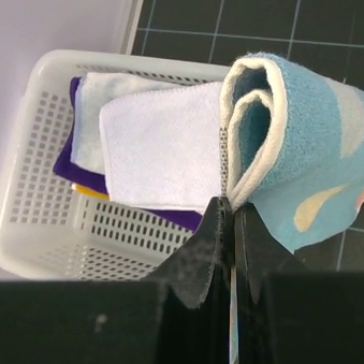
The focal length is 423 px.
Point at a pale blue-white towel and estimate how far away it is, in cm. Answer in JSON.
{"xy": [98, 105], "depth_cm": 47.0}
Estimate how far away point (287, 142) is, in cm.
12.8
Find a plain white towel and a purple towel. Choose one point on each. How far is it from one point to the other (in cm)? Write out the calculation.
Plain white towel: at (162, 148), depth ≈ 44.9 cm
Purple towel: at (68, 153), depth ≈ 51.4 cm
Offset across the image ≈ 12.8 cm
Depth offset = 51.4 − 44.9 = 6.5 cm
Distance = √(offset across the image² + depth offset²) = √(12.8² + 6.5²) = 14.4 cm
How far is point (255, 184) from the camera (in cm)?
13.2
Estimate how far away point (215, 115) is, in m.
0.419
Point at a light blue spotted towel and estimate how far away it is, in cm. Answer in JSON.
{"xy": [328, 148], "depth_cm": 14.6}
